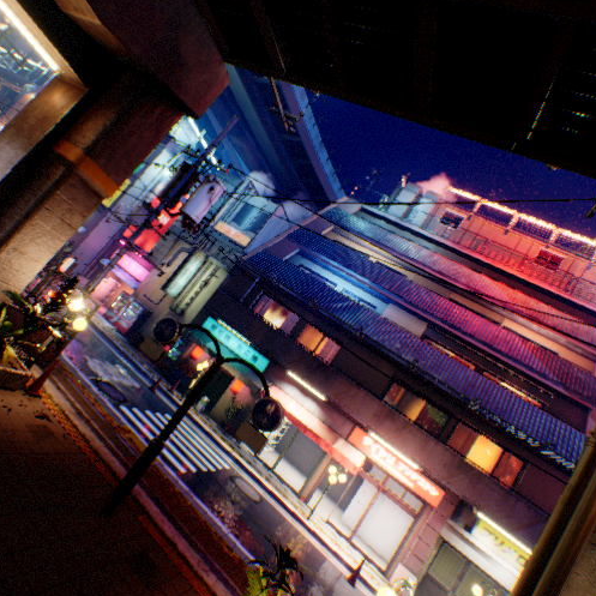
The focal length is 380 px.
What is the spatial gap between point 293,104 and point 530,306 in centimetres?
2737

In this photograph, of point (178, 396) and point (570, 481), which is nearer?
point (570, 481)

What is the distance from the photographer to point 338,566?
13973mm

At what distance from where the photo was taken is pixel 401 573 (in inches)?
609

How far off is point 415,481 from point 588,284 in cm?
1631

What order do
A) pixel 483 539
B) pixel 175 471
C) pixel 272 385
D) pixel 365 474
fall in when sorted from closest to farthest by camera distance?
pixel 175 471 < pixel 483 539 < pixel 365 474 < pixel 272 385

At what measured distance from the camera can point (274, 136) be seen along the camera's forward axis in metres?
41.1

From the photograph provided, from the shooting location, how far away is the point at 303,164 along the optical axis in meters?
44.3

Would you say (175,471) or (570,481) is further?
(175,471)

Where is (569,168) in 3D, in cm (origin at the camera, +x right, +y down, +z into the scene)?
(449, -219, 671)

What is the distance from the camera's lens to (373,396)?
16950 millimetres

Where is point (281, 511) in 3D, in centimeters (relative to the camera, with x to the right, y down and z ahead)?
(-69, 792, 1484)

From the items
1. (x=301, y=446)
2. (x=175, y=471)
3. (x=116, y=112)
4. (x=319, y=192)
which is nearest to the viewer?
(x=116, y=112)

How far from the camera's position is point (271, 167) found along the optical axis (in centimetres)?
4591

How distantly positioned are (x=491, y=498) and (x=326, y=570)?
658 cm

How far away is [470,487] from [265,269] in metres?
12.8

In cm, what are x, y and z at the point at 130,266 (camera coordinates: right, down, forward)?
(-1190, -223, 2608)

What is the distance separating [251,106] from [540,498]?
120 feet

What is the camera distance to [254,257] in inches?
830

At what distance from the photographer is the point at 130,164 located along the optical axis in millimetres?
9375

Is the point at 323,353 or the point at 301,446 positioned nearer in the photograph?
the point at 323,353

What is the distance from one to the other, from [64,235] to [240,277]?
11.7 m

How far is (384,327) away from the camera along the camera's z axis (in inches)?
734
